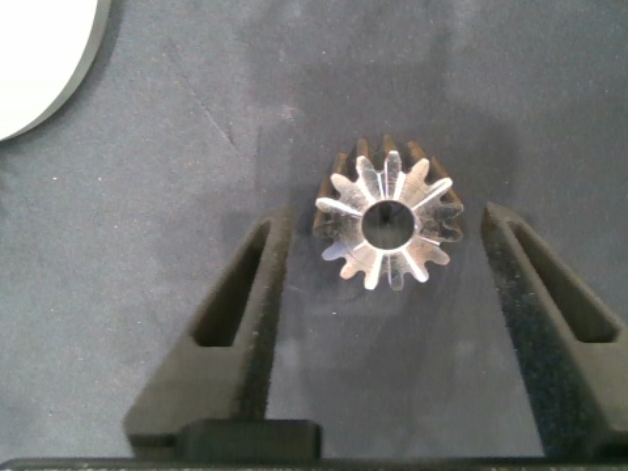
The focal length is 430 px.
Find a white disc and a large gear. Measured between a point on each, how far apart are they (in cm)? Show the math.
White disc: pixel (9, 47), depth ≈ 12.0 cm
Large gear: pixel (406, 249), depth ≈ 11.8 cm
Gap in the image plane ≈ 12.6 cm
Depth gap = 12.0 - 11.8 = 0.2 cm
Distance = √(gap in the image plane² + depth gap²) = √(12.6² + 0.2²) = 12.6 cm
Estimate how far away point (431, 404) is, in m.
0.18
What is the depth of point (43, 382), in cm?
18.0
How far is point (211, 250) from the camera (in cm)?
15.2
